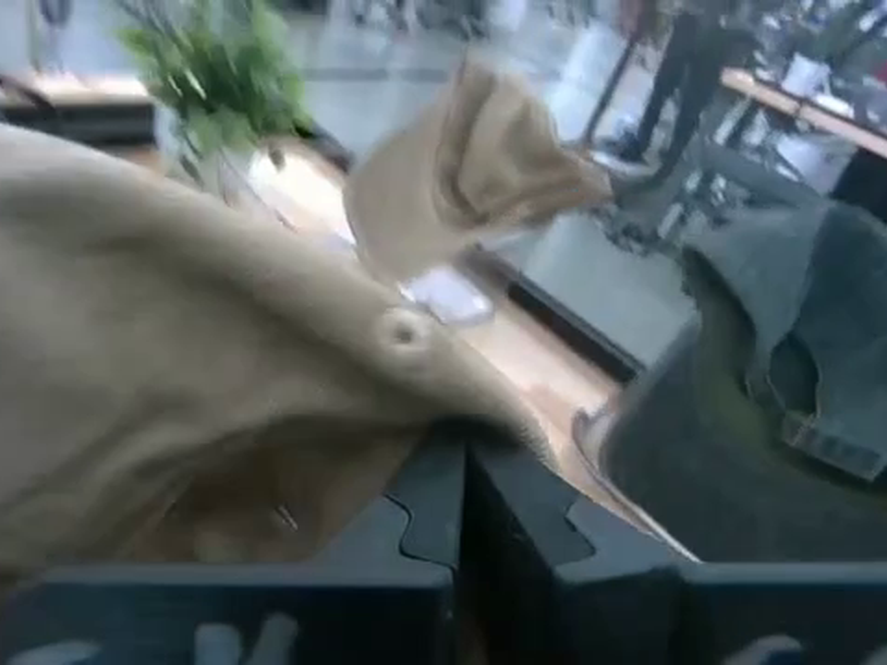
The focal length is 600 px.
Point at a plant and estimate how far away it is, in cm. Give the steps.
Position in the image: (222, 76)
Endpoints: (146, 86), (278, 45)
Apparent size = sqrt((278 - 146)^2 + (86 - 45)^2) = 138 px
True size ≈ 11.5 cm
Distance from the camera = focal length * true size / apparent size = 600 * 11.5 / 138 = 50.0 cm
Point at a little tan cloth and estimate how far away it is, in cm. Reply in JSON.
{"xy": [119, 381], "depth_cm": 10.5}
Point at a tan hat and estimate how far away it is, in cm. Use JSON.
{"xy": [472, 174], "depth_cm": 51.2}
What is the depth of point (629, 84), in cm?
328.3
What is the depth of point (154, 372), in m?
0.11
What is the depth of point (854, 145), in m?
2.47
